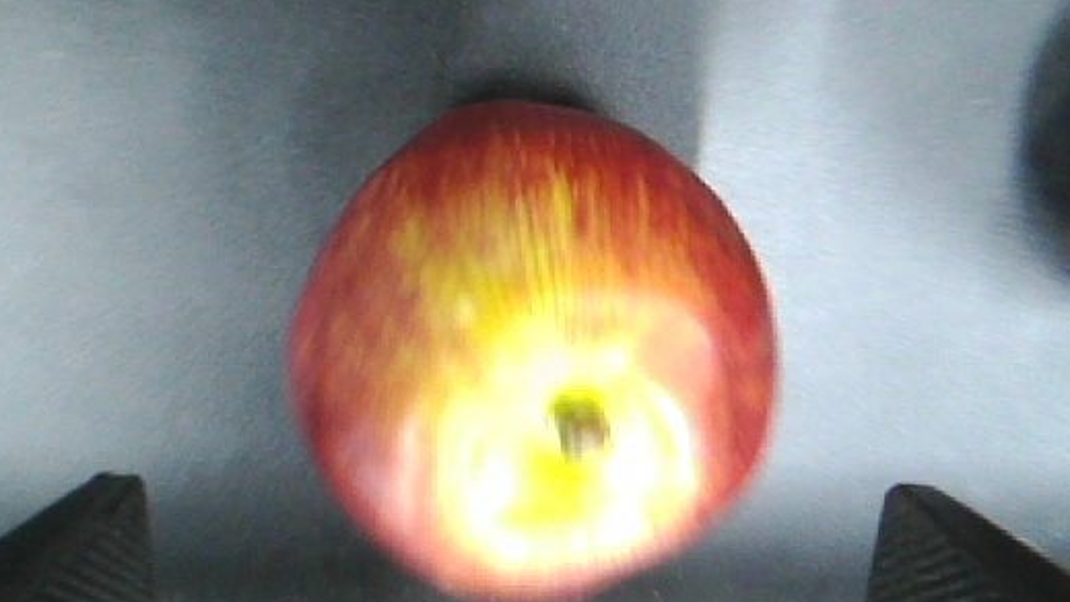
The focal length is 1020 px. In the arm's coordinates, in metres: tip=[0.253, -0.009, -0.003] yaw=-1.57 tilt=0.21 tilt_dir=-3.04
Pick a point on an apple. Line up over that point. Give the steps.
Apple: at (532, 355)
Spot straight below the gripper: (530, 470)
Gap right in the image ≈ 0.000 m
Gap up in the image ≈ 0.016 m
Image right, in the arm's axes = (cos(yaw), sin(yaw)) = (cos(-1.57), sin(-1.57)) = (0.001, -1.000)
Image up, in the arm's axes = (-sin(yaw), cos(yaw)) = (1.000, 0.001)
Move = gap right × image right + gap up × image up = 0.000 × (0.001, -1.000) + 0.016 × (1.000, 0.001) = (0.016, 0.000) m
Target = tip + move = (0.253, -0.009) + (0.016, 0.000) = (0.269, -0.009) m
Distance to move = √(0.016² + 0.000²) = 0.016 m
Lined up already (within 0.02 m)? 0.016 < 0.02, so yes
